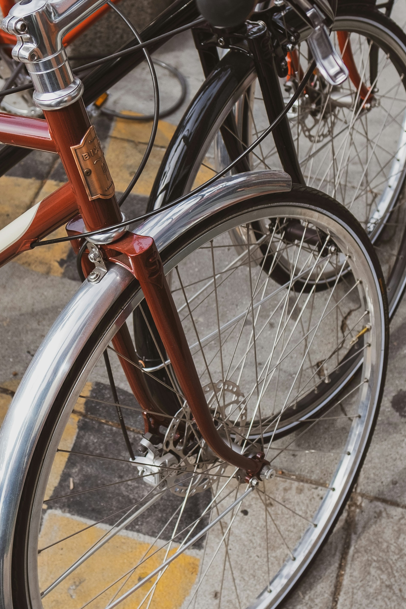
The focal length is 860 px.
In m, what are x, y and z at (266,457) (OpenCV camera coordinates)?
(0.18, 0.42, 2.42)

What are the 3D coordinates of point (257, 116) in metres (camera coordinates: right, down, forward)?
(0.20, -0.69, 3.12)

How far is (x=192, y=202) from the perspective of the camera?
155 cm

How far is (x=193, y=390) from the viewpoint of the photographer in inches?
66.1

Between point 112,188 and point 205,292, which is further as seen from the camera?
point 205,292

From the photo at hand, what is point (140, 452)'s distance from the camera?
1.90 metres

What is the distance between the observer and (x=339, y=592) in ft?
7.30

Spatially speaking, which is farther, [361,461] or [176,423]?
[361,461]

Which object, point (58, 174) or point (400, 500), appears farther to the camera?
point (58, 174)

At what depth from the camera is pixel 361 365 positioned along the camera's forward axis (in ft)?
7.76

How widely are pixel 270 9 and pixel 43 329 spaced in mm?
1412

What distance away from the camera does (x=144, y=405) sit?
1.81m

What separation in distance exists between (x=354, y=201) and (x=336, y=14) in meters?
1.05

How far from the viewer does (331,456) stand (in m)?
2.46

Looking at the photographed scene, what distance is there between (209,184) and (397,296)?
1.23 meters

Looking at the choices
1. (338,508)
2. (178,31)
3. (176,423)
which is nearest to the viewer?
(178,31)

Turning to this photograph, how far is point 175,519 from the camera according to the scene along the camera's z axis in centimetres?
234

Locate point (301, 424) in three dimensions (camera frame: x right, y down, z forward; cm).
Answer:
(27, 33, 241)

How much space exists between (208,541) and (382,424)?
2.03ft

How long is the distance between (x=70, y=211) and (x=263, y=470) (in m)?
0.79

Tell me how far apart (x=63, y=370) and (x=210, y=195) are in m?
0.43

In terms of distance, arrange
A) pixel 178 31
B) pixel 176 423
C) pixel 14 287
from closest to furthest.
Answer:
pixel 178 31, pixel 176 423, pixel 14 287

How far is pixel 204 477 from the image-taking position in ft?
6.63
